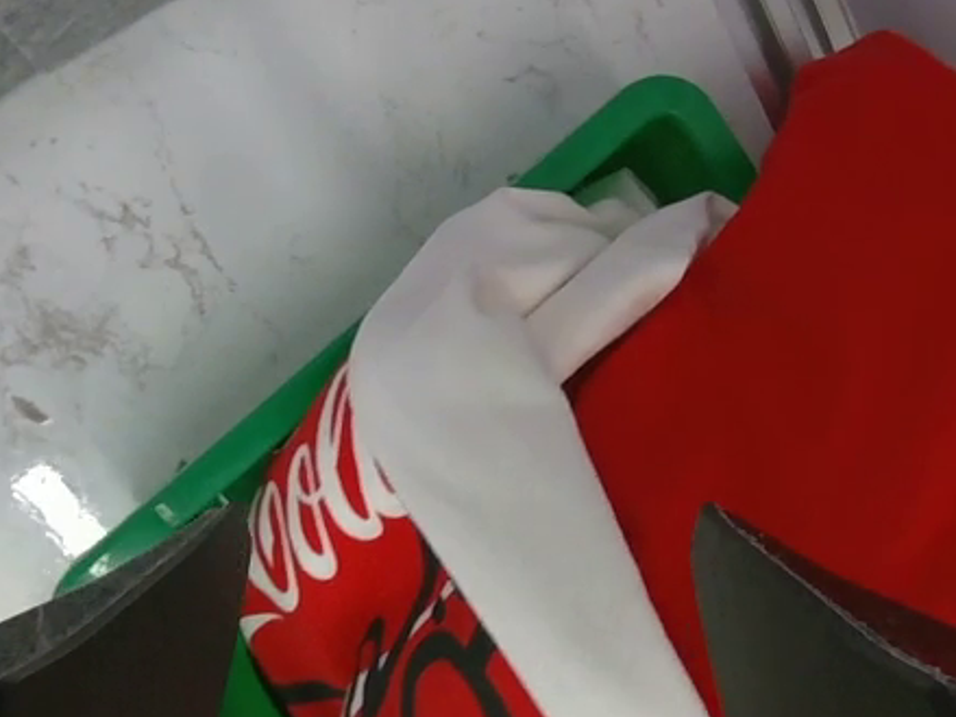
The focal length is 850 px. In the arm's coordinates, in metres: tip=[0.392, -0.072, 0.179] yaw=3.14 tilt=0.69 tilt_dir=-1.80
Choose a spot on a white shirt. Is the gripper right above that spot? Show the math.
White shirt: pixel (482, 480)
Where the gripper would land: (437, 482)
Offset right in the image ~ 0.009 m
Offset up in the image ~ 0.001 m
Image right, in the arm's axes = (cos(yaw), sin(yaw)) = (cos(3.14), sin(3.14)) = (-1.000, 0.002)
Image up, in the arm's axes = (-sin(yaw), cos(yaw)) = (-0.002, -1.000)
Move = offset right * image right + offset up * image up = 0.009 * (-1.000, 0.002) + 0.001 * (-0.002, -1.000) = (-0.009, -0.001) m
New position = tip + move = (0.392, -0.072) + (-0.009, -0.001) = (0.383, -0.073) m
Length of the move = sqrt((-0.009)**2 + (-0.001)**2) = 0.009 m
Lined up (within 0.02 m)? 0.009 < 0.02, so yes
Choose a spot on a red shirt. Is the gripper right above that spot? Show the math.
Red shirt: pixel (898, 371)
Where the gripper would land: (437, 482)
Offset right in the image ~ 0.096 m
Offset up in the image ~ 0.023 m
Image right, in the arm's axes = (cos(yaw), sin(yaw)) = (cos(3.14), sin(3.14)) = (-1.000, 0.002)
Image up, in the arm's axes = (-sin(yaw), cos(yaw)) = (-0.002, -1.000)
Move = offset right * image right + offset up * image up = 0.096 * (-1.000, 0.002) + 0.023 * (-0.002, -1.000) = (-0.096, -0.023) m
New position = tip + move = (0.392, -0.072) + (-0.096, -0.023) = (0.296, -0.095) m
Length of the move = sqrt((-0.096)**2 + (-0.023)**2) = 0.099 m
Lined up (within 0.02 m)? 0.099 >= 0.02, so no
